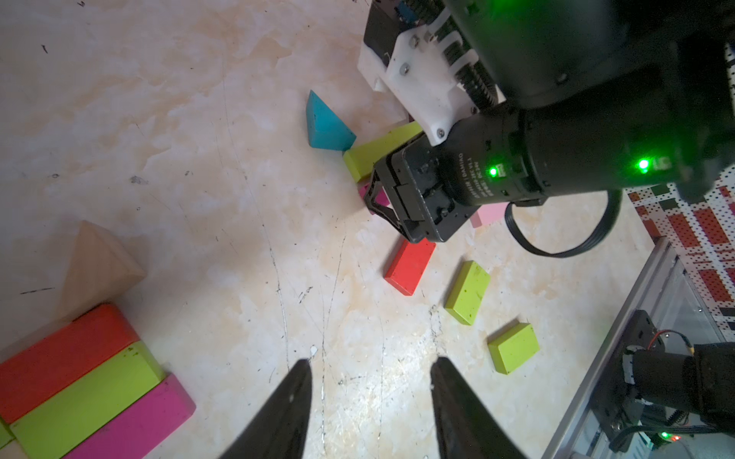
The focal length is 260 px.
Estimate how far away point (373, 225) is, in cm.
26.8
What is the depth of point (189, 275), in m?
0.197
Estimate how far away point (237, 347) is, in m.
0.200
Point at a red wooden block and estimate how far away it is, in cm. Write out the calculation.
Position in the image: (404, 273)
Endpoints: (395, 257), (423, 271)
Apparent size = √((423 - 395)² + (271 - 257)²) = 31 px
True size ≈ 3.3 cm
Depth = focal length · true size / apparent size = 260 · 3.3 / 31 = 27.7 cm
